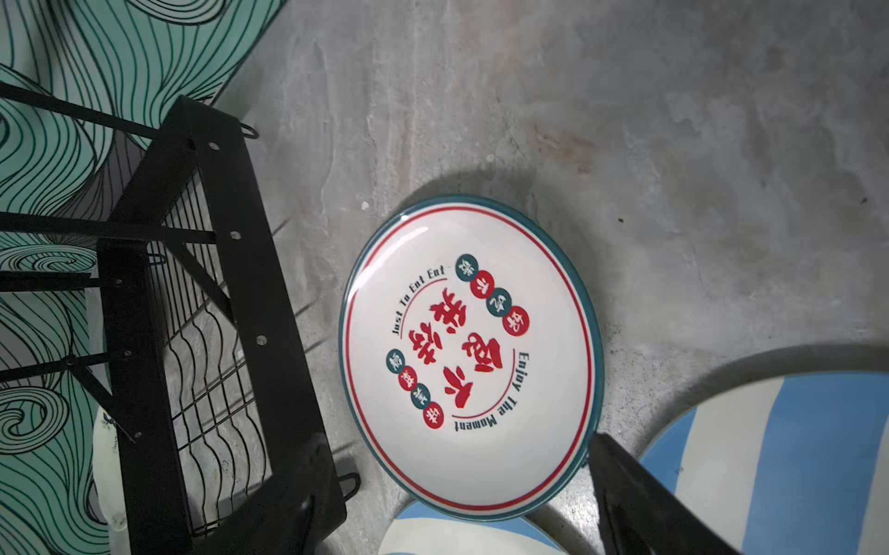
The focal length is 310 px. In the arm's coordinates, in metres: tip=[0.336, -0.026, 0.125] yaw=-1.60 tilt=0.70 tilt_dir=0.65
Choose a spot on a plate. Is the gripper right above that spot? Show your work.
Plate: pixel (470, 343)
Going straight down, the gripper lands at: (541, 372)
Gap right in the picture ~ -0.050 m
Gap up in the picture ~ 0.013 m
Picture right, in the arm's axes = (cos(yaw), sin(yaw)) = (cos(-1.60), sin(-1.60)) = (-0.029, -1.000)
Picture up, in the arm's axes = (-sin(yaw), cos(yaw)) = (1.000, -0.029)
Move = gap right * picture right + gap up * picture up = -0.050 * (-0.029, -1.000) + 0.013 * (1.000, -0.029) = (0.014, 0.050) m
New position = tip + move = (0.336, -0.026) + (0.014, 0.050) = (0.350, 0.024) m
Length of the move = sqrt(0.014**2 + 0.050**2) = 0.052 m
Lined up (within 0.02 m)? 0.052 >= 0.02, so no
